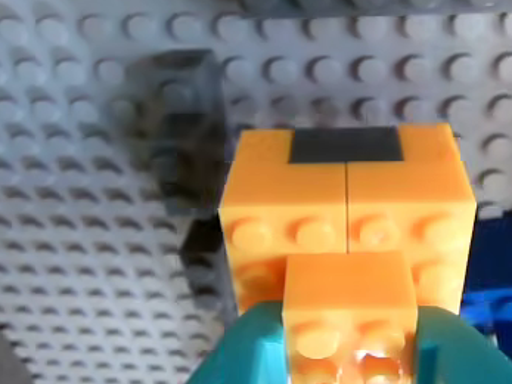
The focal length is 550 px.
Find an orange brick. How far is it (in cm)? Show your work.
Location: (350, 309)
Endpoints: (285, 325), (416, 321)
Span in pixels = √((416 - 285)² + (325 - 321)²) = 131 px
Actual span ≈ 1.7 cm
Depth = focal length · actual span / span in pixels = 550 · 1.7 / 131 = 7.1 cm
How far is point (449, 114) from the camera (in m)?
0.098
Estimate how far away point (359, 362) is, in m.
0.076
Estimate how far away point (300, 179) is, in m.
0.076
